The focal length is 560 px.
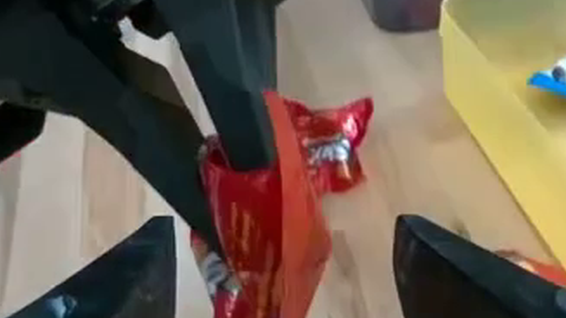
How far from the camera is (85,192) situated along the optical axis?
0.360m

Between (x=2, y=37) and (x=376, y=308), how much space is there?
0.728 feet

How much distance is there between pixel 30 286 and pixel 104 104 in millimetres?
224

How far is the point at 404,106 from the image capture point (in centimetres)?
38.7

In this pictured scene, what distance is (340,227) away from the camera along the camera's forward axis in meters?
0.325

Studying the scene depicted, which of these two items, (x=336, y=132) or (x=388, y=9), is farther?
(x=388, y=9)

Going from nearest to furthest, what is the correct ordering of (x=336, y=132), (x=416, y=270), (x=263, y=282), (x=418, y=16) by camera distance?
(x=416, y=270) → (x=263, y=282) → (x=336, y=132) → (x=418, y=16)

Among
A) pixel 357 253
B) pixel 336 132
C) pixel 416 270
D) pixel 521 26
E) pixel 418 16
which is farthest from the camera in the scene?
pixel 418 16

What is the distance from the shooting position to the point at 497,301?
7.4 centimetres

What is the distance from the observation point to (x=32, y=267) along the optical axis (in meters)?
0.323

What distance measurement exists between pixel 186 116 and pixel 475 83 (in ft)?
0.736

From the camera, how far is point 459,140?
36.2 cm

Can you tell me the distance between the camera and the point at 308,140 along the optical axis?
35.2 centimetres

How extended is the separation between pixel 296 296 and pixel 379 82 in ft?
1.003

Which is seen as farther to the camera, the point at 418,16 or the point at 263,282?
the point at 418,16

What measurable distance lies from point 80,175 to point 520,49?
31.2 cm

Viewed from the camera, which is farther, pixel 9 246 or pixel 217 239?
pixel 9 246

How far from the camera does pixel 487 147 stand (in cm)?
34.6

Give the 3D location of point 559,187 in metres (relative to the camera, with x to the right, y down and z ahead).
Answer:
(0.131, 0.013, 0.275)

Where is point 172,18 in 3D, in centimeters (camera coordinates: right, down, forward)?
(-2.5, -3.2, 12.7)

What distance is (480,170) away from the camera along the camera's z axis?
0.344 m

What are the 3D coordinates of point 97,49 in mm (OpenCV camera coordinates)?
(-46, -27, 136)

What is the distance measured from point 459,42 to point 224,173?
250 mm
